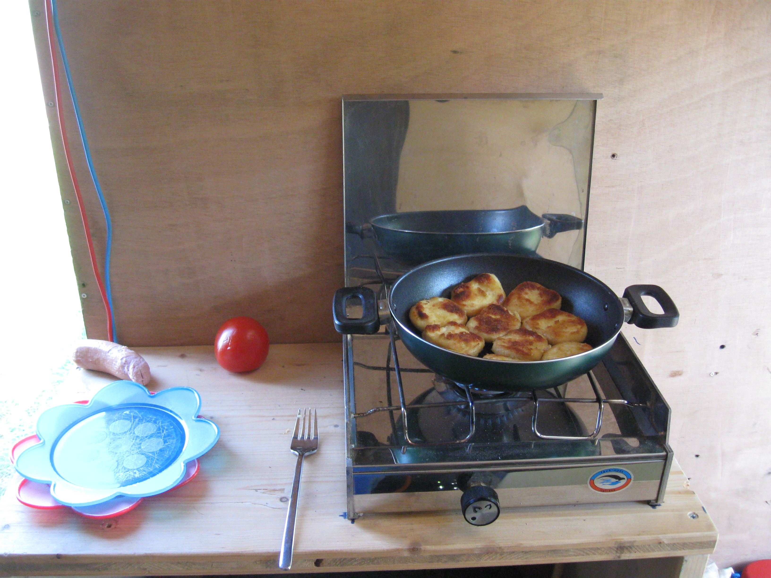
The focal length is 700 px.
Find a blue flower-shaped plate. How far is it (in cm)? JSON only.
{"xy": [118, 444], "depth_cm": 76.3}
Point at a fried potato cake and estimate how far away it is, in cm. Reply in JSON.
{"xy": [454, 338], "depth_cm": 74.6}
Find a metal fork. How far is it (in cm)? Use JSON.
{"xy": [301, 451], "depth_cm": 76.9}
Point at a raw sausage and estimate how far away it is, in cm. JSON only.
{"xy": [112, 360], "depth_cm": 88.8}
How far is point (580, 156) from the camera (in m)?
0.897
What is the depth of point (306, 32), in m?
0.826
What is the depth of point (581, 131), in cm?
88.4
